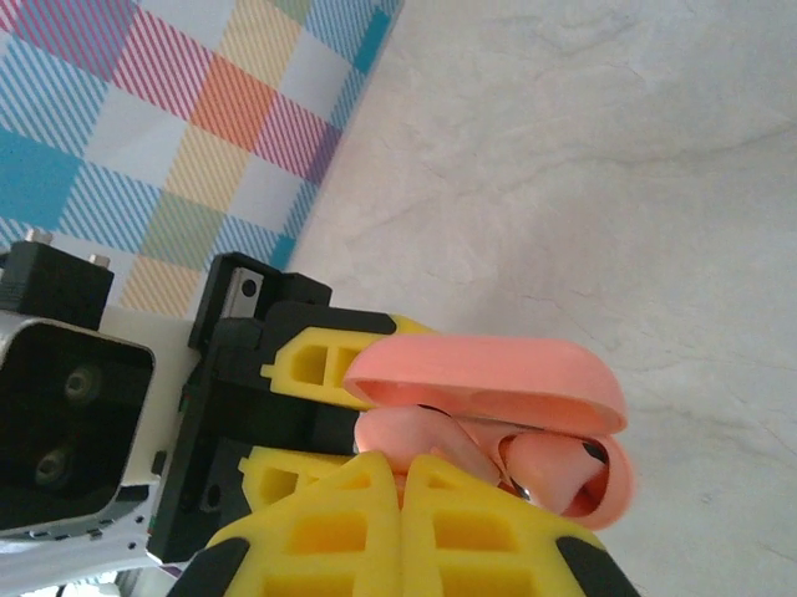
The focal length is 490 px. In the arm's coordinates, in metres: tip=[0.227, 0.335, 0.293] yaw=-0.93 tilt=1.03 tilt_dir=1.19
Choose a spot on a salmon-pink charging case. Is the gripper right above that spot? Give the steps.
Salmon-pink charging case: at (518, 391)
Spot straight below the gripper: (707, 480)
Gap right in the image ≈ 0.025 m (measured in the arm's xy plane; from this camera angle, the point appears left of the landing spot)
Gap up in the image ≈ 0.015 m
Image right, in the arm's axes = (cos(yaw), sin(yaw)) = (cos(-0.93), sin(-0.93)) = (0.598, -0.802)
Image up, in the arm's axes = (-sin(yaw), cos(yaw)) = (0.802, 0.598)
Move = gap right × image right + gap up × image up = 0.025 × (0.598, -0.802) + 0.015 × (0.802, 0.598) = (0.027, -0.011) m
Target = tip + move = (0.227, 0.335) + (0.027, -0.011) = (0.254, 0.324) m
Length of the move = √(0.027² + (-0.011)²) = 0.029 m
Lined up (within 0.02 m)? 0.029 ≥ 0.02, so no
